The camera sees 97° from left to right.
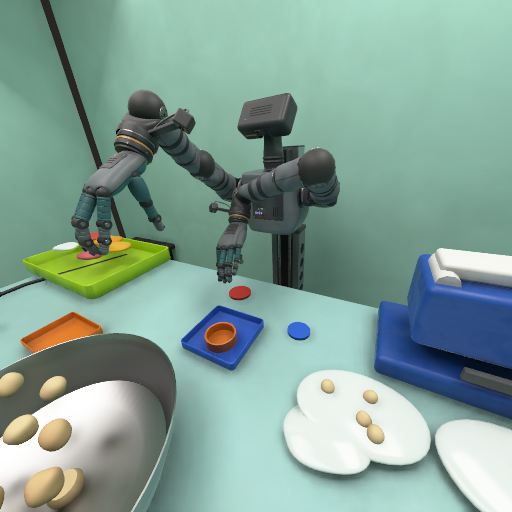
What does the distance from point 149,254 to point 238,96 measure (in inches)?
35.37

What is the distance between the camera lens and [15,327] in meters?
0.681

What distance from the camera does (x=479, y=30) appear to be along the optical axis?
0.687 metres

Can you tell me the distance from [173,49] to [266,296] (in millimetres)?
1366

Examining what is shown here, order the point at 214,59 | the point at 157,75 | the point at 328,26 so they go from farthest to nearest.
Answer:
the point at 157,75
the point at 214,59
the point at 328,26

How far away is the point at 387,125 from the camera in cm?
88.0

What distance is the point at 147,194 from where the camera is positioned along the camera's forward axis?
38.1 cm

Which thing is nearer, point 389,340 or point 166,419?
point 166,419

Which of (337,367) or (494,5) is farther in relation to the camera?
(494,5)

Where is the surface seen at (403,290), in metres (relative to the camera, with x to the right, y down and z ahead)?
(0.727, 0.170, 1.102)

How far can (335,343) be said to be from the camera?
556mm

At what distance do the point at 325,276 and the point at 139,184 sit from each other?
1.109 metres

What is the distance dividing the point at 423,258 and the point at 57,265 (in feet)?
4.649

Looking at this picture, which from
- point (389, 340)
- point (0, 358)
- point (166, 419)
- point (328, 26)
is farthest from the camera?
point (328, 26)

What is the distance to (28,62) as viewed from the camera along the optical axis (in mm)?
1456

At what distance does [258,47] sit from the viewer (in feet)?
3.222

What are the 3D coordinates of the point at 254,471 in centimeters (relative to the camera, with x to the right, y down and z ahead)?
(-0.2, 33.1, 34.3)

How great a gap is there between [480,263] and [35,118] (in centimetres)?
240.2

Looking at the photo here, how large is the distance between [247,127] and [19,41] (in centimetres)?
187.5

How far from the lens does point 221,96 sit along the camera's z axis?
1.146 m

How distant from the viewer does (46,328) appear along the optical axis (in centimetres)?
64.2

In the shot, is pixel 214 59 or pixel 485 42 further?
pixel 214 59

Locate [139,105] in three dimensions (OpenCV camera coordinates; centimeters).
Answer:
(-19.1, -24.6, 36.6)
